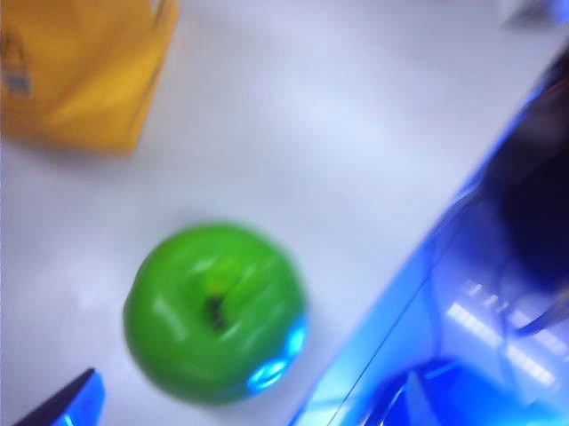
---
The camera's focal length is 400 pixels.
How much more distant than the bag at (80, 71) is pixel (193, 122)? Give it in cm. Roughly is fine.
8 cm
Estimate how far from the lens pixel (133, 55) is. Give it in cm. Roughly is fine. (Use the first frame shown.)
22 cm
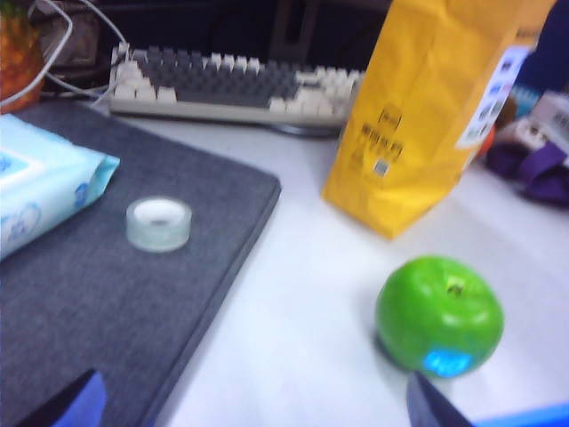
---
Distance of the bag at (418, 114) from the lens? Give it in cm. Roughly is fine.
34 cm
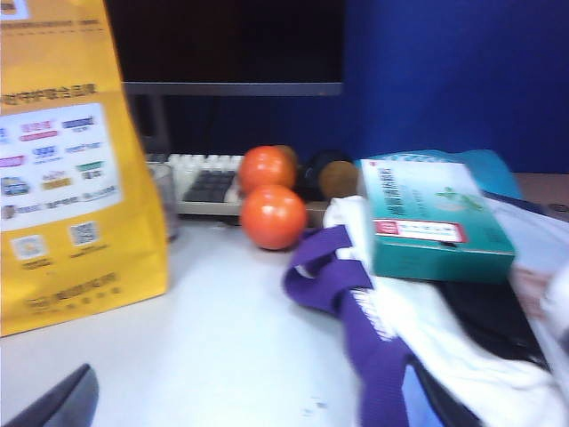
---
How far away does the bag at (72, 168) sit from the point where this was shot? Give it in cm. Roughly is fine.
32 cm
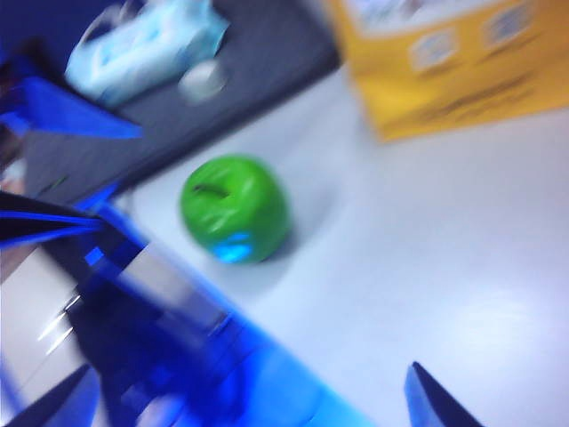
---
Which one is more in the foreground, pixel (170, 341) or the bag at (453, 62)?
the bag at (453, 62)
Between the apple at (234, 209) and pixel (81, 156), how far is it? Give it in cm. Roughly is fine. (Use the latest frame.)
31 cm
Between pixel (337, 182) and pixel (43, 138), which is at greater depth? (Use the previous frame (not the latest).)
pixel (337, 182)
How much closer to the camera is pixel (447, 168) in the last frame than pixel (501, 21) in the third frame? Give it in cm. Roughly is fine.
25 cm
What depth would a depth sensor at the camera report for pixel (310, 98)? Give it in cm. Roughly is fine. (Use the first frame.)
30 cm
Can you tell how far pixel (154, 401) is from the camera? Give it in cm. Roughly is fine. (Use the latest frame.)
29 cm
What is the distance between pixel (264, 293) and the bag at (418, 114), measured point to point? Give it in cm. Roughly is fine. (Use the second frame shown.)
20 cm
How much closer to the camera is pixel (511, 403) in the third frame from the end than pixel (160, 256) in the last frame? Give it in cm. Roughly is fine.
9 cm
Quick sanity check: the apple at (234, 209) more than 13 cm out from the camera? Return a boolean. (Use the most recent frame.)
true
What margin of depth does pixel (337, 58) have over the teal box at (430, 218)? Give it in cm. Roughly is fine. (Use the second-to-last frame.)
14 cm
